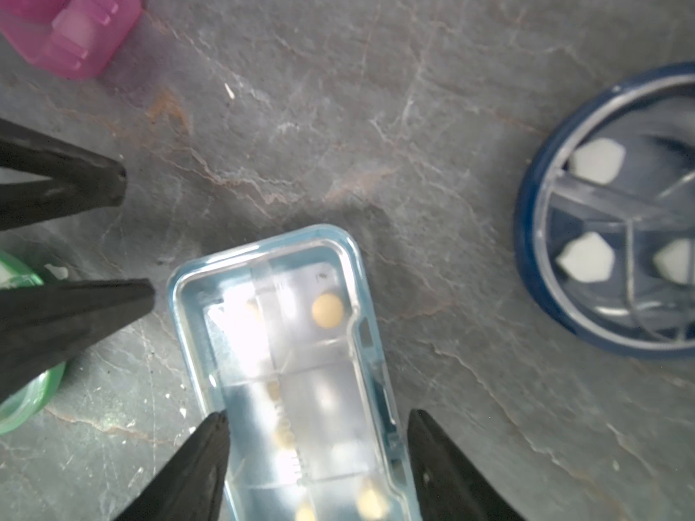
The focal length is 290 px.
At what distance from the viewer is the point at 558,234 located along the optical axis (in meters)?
0.099

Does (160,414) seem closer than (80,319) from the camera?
No

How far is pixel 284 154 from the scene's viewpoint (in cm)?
10.6

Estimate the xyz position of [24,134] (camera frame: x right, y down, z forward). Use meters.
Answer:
(-0.086, -0.032, 0.069)

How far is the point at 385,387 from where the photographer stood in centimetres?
9.9

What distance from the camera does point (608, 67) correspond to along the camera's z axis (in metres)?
0.099

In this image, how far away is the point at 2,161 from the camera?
0.222ft

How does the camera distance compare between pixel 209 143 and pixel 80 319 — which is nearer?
pixel 80 319

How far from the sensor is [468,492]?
6.4 cm

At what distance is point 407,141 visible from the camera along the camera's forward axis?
10.4 centimetres

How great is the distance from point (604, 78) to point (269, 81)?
10.8cm

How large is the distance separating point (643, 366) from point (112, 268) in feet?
0.664

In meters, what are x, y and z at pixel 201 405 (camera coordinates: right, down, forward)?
(-0.054, 0.050, 0.103)

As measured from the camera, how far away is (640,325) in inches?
3.78

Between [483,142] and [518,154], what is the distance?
0.012 meters

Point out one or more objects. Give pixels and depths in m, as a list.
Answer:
- blue-grey rectangular pillbox [297,361]: 0.108 m
- pink pillbox [67,32]: 0.084 m
- dark-blue round pillbox [631,212]: 0.098 m

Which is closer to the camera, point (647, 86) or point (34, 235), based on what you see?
point (647, 86)

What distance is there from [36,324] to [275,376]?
71 millimetres
